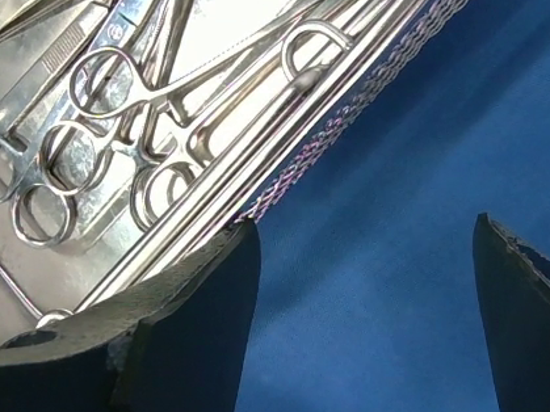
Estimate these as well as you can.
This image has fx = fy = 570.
How far does the camera sit from pixel (255, 399)? Round it. Write numbers in words.

twenty-two centimetres

How far does the camera sit from pixel (395, 395)? Round it. Write numbers in words.

twenty centimetres

How far does the camera sit from pixel (449, 312)? Round it. Write numbers in words.

nineteen centimetres

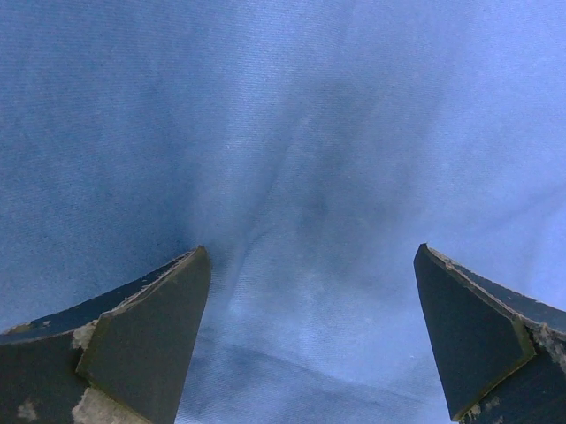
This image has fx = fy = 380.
How far does the camera sit from pixel (563, 336)? Round it. Write numbers in words.

six centimetres

How far does the camera sit from pixel (98, 174)? Round it. Write numbers in words.

fourteen centimetres

How far does the camera sit from pixel (4, 346)? Round it. Write numbers in words.

six centimetres

